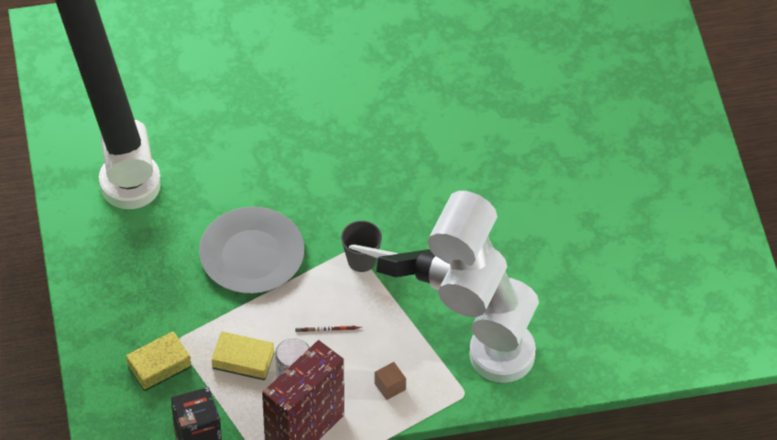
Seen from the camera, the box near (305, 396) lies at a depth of 5.0 m.
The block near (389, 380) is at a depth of 5.2 m.
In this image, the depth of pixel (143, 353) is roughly 5.2 m.
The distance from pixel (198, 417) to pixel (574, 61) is 1.2 m.
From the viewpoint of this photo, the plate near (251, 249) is 5.4 m away.
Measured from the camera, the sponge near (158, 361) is 5.2 m away.
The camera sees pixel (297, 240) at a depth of 5.4 m.
